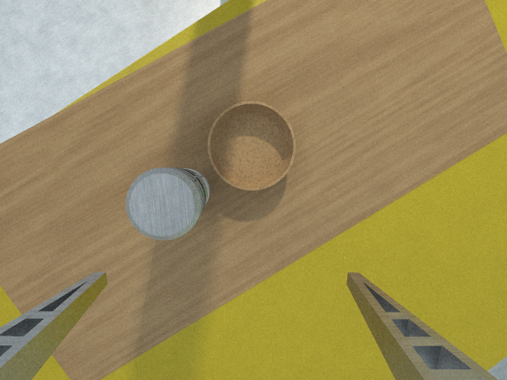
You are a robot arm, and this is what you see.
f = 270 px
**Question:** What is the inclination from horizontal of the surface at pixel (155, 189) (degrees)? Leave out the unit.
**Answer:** 0

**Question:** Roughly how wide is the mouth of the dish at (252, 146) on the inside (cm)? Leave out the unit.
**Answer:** 9

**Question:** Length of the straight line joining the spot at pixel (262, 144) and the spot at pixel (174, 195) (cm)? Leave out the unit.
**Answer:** 16

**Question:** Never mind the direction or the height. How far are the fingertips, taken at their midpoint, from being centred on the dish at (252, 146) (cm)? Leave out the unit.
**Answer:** 8

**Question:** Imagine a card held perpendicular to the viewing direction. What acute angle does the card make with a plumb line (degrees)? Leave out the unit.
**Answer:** 82

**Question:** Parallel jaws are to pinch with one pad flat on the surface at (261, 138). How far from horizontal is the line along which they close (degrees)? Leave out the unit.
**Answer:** 90

